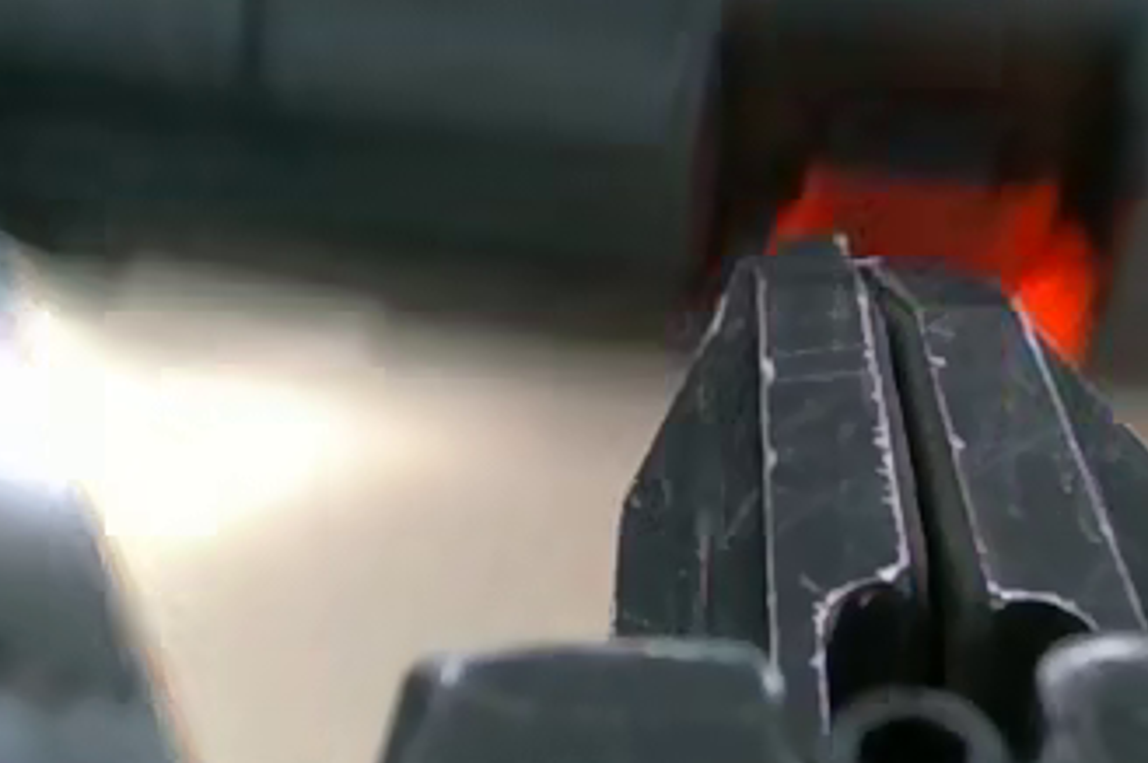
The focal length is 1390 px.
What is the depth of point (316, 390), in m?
0.17
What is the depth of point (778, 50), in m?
0.12
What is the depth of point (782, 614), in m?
0.06
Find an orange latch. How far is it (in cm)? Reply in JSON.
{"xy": [971, 229], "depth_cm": 13.0}
